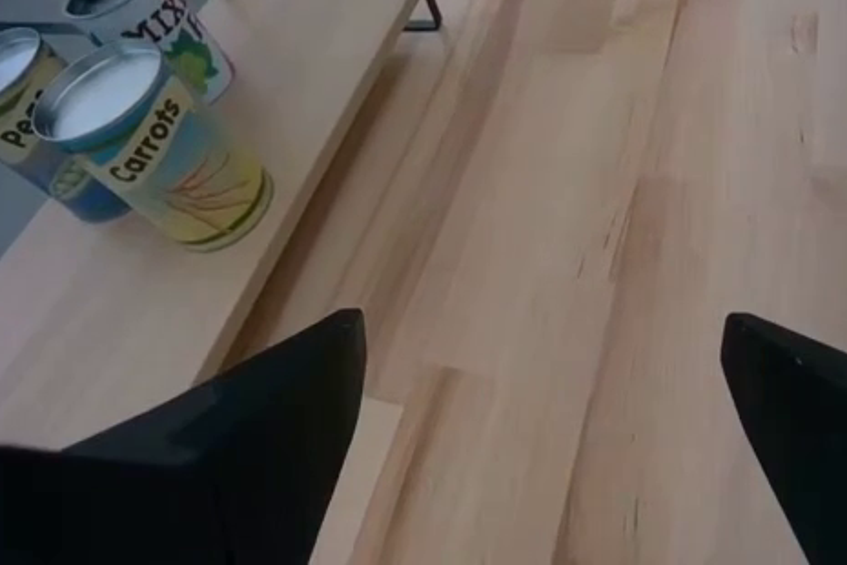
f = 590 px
Quick one: gripper-relative move to the silvery-ended can located at <121, 112>, all three components? Answer in a sentence.
Answer: Getting the fingertips onto the silvery-ended can located at <121, 112> requires moving 183mm left, 21mm up and 170mm forward.
Measured only along the gripper's pointing direction, how far away from the fingertips is the thin black metal bar located at <436, 19>? Answer in a sentence.
Answer: For the fingertips to be even with the thin black metal bar located at <436, 19>, the arm must advance 405mm.
Right or left: which way to slide the gripper toward the thin black metal bar located at <436, 19>? Answer in a sentence.
Answer: The thin black metal bar located at <436, 19> is positioned to the gripper's left.
